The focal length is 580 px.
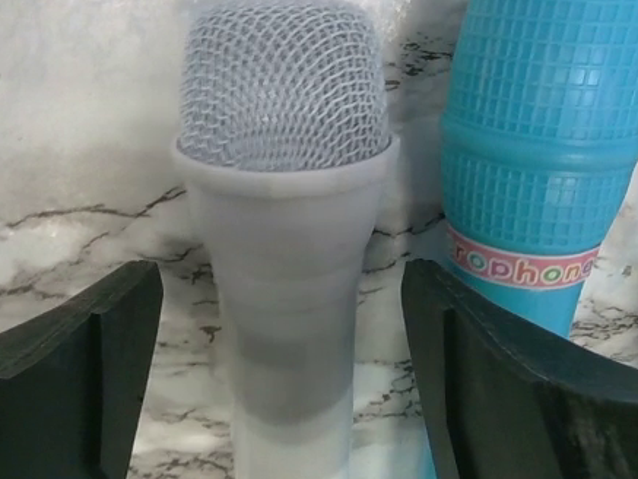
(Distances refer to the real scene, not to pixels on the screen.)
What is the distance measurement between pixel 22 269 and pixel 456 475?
123mm

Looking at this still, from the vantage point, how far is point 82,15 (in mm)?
134

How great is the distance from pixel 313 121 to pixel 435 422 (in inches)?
2.59

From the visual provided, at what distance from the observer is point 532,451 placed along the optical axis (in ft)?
0.230

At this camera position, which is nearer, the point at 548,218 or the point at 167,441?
the point at 548,218

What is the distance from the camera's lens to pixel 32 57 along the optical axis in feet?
0.448

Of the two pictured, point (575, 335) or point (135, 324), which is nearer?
point (135, 324)

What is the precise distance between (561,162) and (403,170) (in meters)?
0.049

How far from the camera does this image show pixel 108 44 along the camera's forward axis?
0.138m

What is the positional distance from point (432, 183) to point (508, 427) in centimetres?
9.5

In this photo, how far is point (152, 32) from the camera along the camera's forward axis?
138 mm

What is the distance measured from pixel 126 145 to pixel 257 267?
0.056 metres

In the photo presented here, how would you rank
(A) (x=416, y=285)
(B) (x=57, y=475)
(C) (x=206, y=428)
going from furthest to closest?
(C) (x=206, y=428), (A) (x=416, y=285), (B) (x=57, y=475)

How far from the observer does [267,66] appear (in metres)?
0.105

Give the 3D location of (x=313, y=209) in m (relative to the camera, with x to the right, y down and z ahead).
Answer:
(-0.001, -0.006, 0.111)

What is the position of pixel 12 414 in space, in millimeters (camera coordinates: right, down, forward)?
(-40, 23, 75)

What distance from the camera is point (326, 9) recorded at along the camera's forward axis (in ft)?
0.350

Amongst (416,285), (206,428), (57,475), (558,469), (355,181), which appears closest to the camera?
(558,469)

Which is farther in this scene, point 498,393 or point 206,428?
point 206,428

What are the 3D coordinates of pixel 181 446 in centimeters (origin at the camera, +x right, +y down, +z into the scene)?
(-4.4, 6.6, 18.7)

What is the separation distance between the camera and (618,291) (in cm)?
18.6

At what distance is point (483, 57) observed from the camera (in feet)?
0.389

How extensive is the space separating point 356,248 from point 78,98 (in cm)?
8.1
